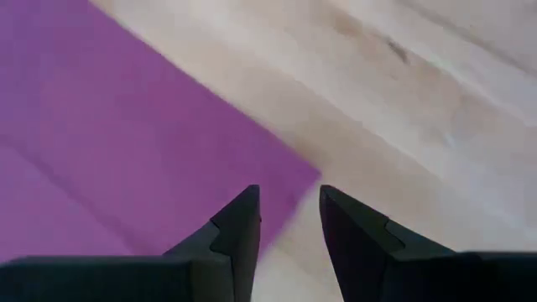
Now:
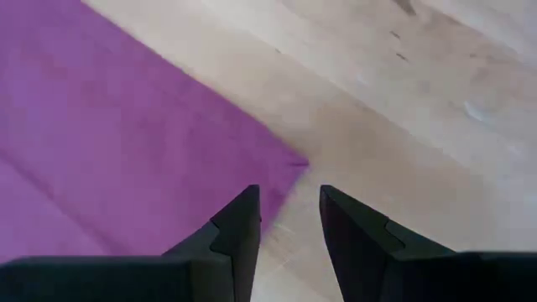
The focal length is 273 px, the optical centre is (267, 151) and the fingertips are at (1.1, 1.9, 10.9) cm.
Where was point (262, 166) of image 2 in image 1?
[277, 174]
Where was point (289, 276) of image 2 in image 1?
[299, 271]
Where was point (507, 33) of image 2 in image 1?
[478, 84]
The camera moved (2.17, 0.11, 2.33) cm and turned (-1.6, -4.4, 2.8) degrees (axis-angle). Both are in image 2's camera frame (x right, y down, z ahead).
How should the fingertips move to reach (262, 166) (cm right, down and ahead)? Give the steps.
Same point in image 1: (277, 174)
Lens distortion: small
With the camera's turn undone = (277, 174) rotated by (1.6, 4.4, -2.8) degrees = (299, 165)
Shift in x = 299 - 262 = 37 px
Pixels from centre = 299 - 267 = 32 px
Depth = (focal length * move right - pixels from centre * move ahead) / shift = (273 * 2.17 - 32 * 2.33) / 37 = (592.41 - 74.56) / 37 = 517.85 / 37 = 14.0 cm
Right of the camera = (x - centre x) * depth / focal length = (262 - 267) * 14.0 / 273 = -0.3 cm
Down from the camera = (y - centre y) * depth / focal length = (166 - 151) * 14.0 / 273 = 0.8 cm
Offset = (right, down, depth) - fingertips = (-0.3, 0.8, 14.0) - (1.1, 1.9, 10.9) = (-1.4, -1.1, 3.1) cm
Between the fingers? no
